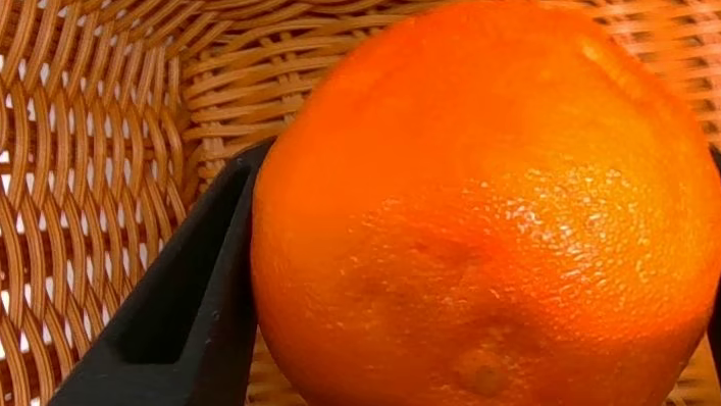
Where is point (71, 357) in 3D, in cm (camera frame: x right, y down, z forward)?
(-6.8, 3.7, 16.4)

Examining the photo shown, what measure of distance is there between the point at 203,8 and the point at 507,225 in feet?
0.488

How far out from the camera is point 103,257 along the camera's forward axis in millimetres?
178

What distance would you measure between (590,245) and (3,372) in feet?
0.422

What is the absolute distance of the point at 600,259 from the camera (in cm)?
8.2

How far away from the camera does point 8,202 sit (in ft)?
0.506

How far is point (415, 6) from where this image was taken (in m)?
0.198

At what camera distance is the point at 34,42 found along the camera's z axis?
164mm

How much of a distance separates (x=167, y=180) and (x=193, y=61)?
0.038m

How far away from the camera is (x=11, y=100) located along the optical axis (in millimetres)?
158

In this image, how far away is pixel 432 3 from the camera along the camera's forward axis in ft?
0.647

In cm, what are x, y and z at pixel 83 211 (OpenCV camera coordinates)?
(-7.0, 0.2, 17.4)

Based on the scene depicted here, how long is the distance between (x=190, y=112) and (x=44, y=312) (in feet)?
0.249

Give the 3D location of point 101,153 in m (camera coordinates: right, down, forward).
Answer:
(-0.068, -0.013, 0.182)

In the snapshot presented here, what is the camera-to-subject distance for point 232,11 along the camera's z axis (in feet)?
0.665

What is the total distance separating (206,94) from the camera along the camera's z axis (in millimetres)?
209
